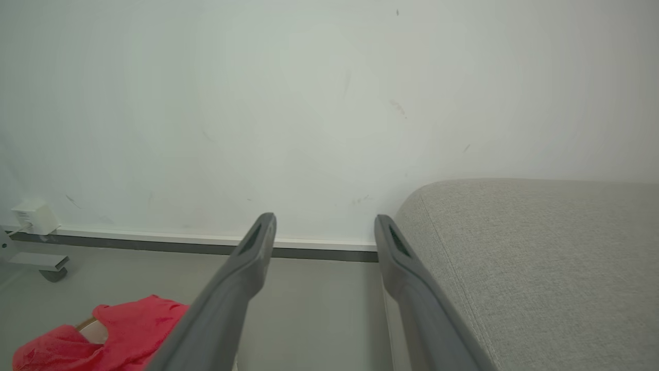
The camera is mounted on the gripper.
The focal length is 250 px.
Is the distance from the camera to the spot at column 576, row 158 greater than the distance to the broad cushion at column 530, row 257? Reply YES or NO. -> YES
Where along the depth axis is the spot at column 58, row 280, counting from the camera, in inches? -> About 26.5 inches
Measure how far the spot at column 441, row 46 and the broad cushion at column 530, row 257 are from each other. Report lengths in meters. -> About 0.395 meters
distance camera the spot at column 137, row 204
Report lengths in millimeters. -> About 701 millimeters
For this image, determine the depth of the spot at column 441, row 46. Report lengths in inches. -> About 17.8 inches
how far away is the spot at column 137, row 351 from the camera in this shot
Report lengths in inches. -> About 15.4 inches
